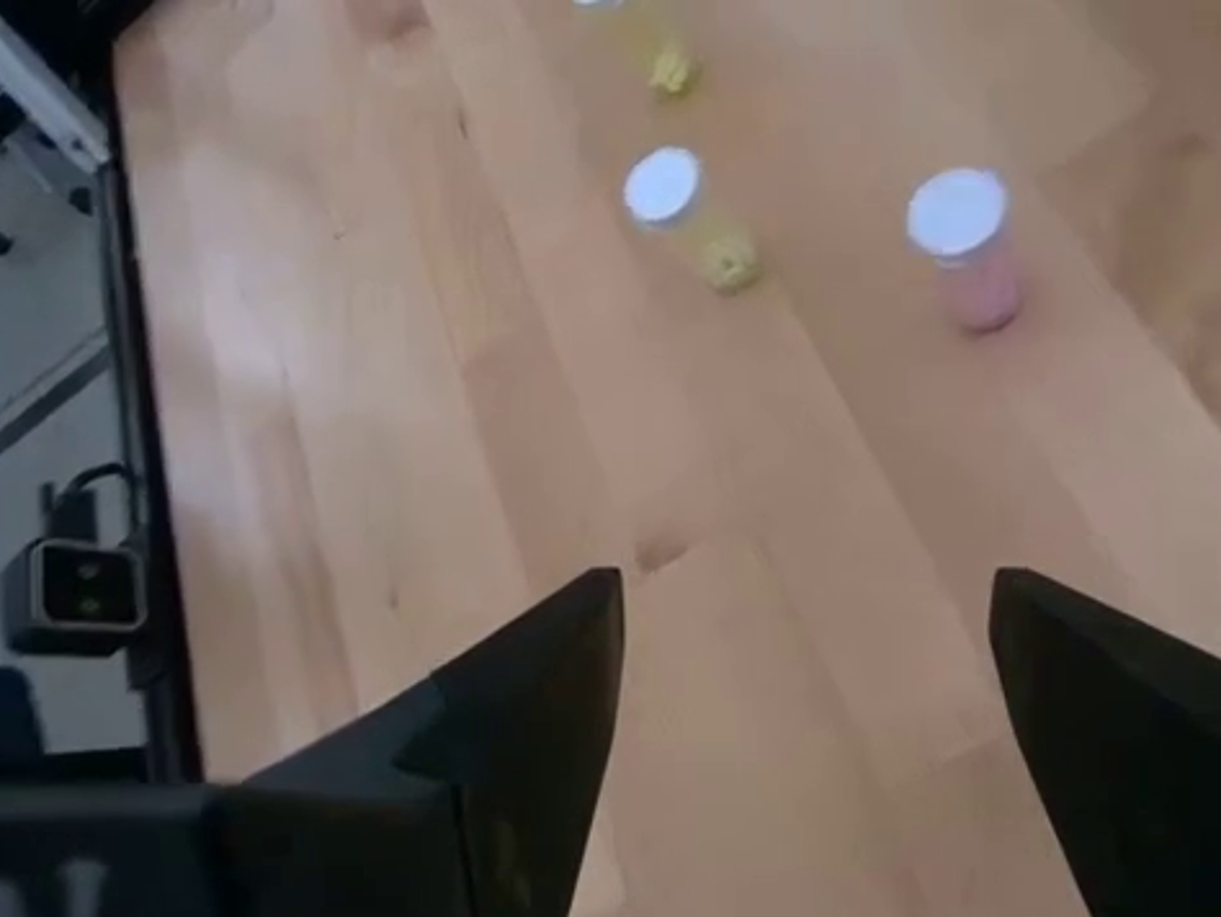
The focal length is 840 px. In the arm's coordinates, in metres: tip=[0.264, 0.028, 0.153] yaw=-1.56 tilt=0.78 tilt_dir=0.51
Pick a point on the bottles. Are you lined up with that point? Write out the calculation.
Bottles: at (964, 233)
Going straight down, the gripper lands at: (993, 671)
Error right in the image ~ 0.011 m (measured in the arm's xy plane; from this camera angle, the point appears left of the landing spot)
Error up in the image ~ 0.110 m
Image right, in the arm's axes = (cos(yaw), sin(yaw)) = (cos(-1.56), sin(-1.56)) = (0.011, -1.000)
Image up, in the arm's axes = (-sin(yaw), cos(yaw)) = (1.000, 0.011)
Move = error right * image right + error up * image up = 0.011 * (0.011, -1.000) + 0.110 * (1.000, 0.011) = (0.110, -0.010) m
Goal = tip + move = (0.264, 0.028) + (0.110, -0.010) = (0.374, 0.018) m
Distance to move = sqrt(0.110**2 + (-0.010)**2) = 0.110 m
Lined up (within 0.02 m)? 0.110 >= 0.02, so no
